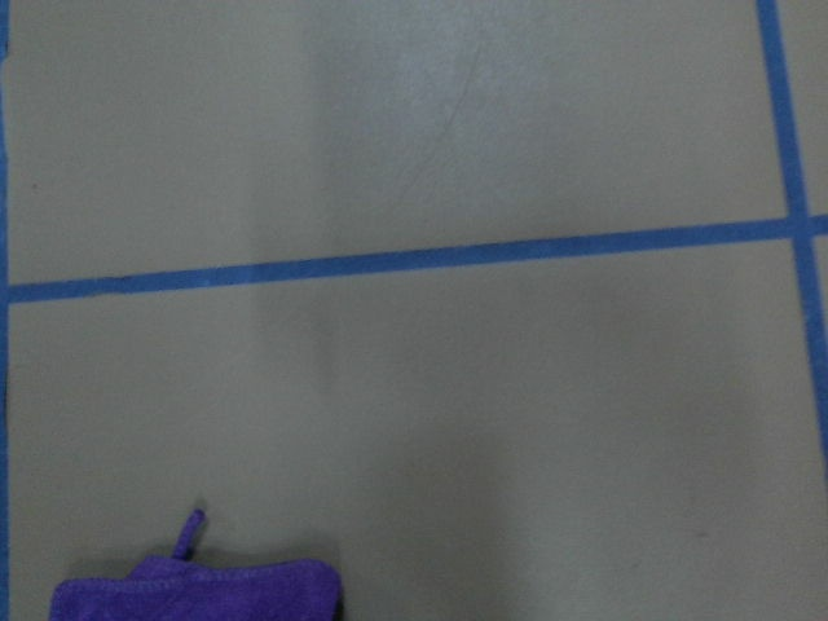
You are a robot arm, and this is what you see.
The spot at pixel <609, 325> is 0.0 inches above the table.
